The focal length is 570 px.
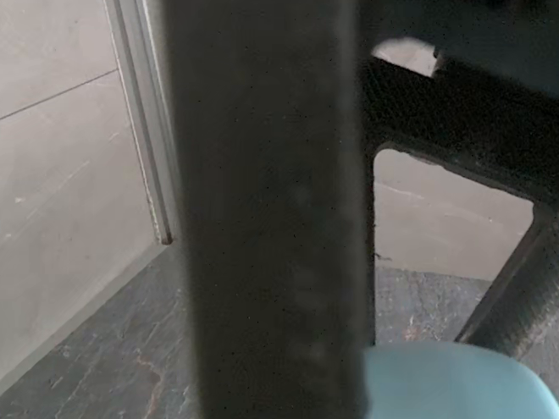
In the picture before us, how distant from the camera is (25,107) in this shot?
690 millimetres

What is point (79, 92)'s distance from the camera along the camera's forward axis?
748 millimetres

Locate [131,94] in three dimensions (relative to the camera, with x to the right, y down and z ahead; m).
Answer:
(-0.183, -0.146, 0.814)

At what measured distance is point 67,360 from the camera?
68.4cm

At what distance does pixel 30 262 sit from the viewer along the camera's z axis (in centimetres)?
72.1

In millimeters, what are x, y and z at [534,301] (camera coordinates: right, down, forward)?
(50, 17, 104)

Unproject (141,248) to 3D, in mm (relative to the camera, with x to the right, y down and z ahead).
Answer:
(-179, 46, 874)

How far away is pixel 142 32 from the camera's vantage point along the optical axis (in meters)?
0.784

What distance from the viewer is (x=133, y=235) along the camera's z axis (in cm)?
85.4

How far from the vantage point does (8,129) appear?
67.7 centimetres

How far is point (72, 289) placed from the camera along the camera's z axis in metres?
0.775

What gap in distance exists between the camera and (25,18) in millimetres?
675
